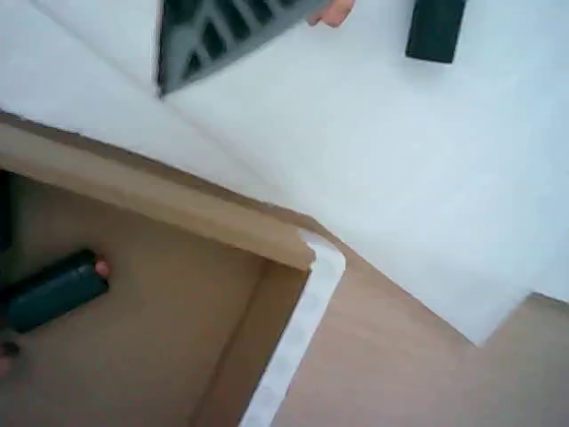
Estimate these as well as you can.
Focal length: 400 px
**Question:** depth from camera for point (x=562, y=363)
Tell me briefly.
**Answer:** In this image, the depth of point (x=562, y=363) is roughly 10.7 inches.

